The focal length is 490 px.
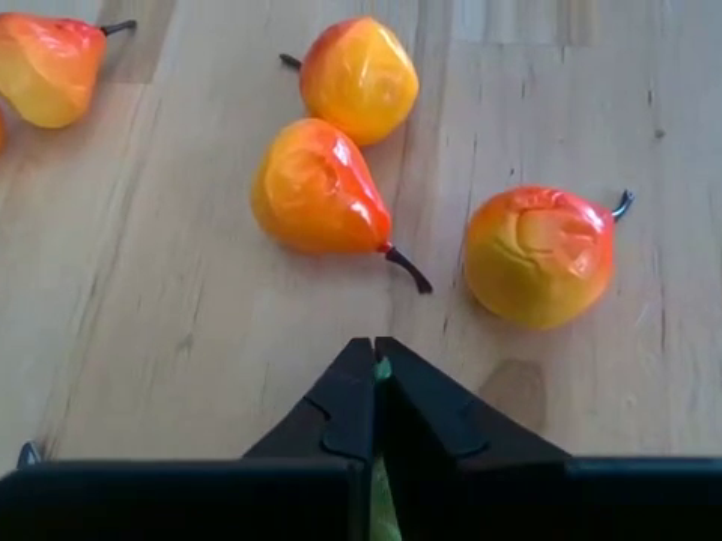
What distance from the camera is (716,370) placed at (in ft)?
0.373

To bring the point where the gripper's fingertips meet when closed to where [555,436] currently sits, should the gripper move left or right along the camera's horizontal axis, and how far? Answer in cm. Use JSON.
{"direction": "right", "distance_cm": 4.0}

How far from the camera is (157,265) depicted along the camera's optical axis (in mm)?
134

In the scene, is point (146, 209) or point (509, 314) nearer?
point (509, 314)

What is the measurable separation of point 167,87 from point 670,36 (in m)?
0.151

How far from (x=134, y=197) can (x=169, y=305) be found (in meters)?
0.037

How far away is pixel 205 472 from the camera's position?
33mm

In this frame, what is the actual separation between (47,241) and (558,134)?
0.494 feet

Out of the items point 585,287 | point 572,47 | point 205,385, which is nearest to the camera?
point 585,287

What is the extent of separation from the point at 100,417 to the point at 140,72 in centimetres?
10.9

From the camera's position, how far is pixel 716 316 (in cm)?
11.7

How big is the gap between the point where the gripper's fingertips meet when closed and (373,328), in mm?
14

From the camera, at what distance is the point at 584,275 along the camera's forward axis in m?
0.099

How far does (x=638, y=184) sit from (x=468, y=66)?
0.057 meters

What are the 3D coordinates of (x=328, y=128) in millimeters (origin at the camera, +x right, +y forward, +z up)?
(-8, 114, 33)

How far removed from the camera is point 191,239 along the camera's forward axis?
0.444 ft

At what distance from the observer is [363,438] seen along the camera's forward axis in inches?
2.46

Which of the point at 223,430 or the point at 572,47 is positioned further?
the point at 572,47

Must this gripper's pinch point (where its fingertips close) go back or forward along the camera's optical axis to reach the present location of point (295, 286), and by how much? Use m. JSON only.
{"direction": "forward", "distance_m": 0.019}

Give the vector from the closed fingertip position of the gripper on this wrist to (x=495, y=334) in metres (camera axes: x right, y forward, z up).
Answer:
(0.028, 0.011, 0.003)

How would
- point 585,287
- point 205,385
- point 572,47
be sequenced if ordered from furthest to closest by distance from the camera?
point 572,47 > point 205,385 > point 585,287

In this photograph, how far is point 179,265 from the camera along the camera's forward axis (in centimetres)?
13.3

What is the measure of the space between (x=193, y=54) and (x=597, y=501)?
0.166 m

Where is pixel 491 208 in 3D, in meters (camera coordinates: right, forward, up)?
(0.028, 0.108, 0.014)

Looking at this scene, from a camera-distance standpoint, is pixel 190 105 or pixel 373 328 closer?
pixel 373 328

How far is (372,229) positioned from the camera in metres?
0.115

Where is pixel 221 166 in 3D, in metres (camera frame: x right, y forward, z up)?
(-0.041, 0.142, 0.031)
